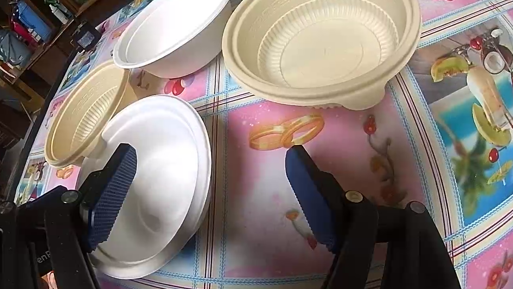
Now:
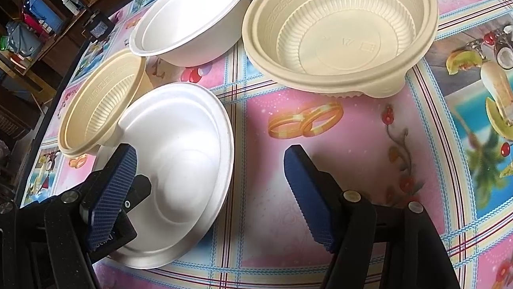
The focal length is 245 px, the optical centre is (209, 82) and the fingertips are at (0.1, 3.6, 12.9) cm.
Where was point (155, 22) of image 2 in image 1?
[138, 33]
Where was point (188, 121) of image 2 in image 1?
[168, 133]
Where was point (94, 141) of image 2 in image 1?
[78, 152]
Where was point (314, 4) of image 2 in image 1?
[296, 14]
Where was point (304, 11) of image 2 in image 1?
[286, 21]
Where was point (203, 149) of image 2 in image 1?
[183, 161]
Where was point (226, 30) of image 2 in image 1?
[208, 41]
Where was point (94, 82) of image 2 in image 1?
[80, 93]
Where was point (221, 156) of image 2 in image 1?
[199, 168]
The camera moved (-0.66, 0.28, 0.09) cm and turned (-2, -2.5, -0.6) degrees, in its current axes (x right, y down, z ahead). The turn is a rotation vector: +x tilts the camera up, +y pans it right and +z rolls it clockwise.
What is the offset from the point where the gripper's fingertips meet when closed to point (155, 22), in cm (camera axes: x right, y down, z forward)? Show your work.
Match in image 1: (138, 33)
Lens distortion: small
Corrected for the turn = (138, 33) rotated by (2, 2.5, 0.6) degrees = (150, 24)
Shift in x = 150 − 155 = -5 px, too small to triangulate
Estimated depth ≈ 29.6 cm
Right of the camera ≈ -6.7 cm
Down from the camera ≈ -7.5 cm
From the fingertips = (right, down, depth) − fingertips = (-6.7, -7.5, 29.6) − (0.1, 3.6, 12.9) = (-6.8, -11.1, 16.7) cm
Between the fingers? no
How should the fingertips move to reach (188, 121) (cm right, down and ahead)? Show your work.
Match in image 1: (168, 133)
Lens distortion: small
Corrected for the turn = (168, 133) rotated by (2, 2.5, 0.6) degrees = (179, 123)
Shift in x = 179 − 188 = -9 px, too small to triangulate
Estimated depth ≈ 18.4 cm
Right of the camera = (x − centre x) × depth / focal length = (188 − 209) × 18.4 / 245 = -1.6 cm
Down from the camera = (y − centre y) × depth / focal length = (121 − 82) × 18.4 / 245 = 2.9 cm
From the fingertips = (right, down, depth) − fingertips = (-1.6, 2.9, 18.4) − (0.1, 3.6, 12.9) = (-1.7, -0.7, 5.5) cm
Between the fingers? no
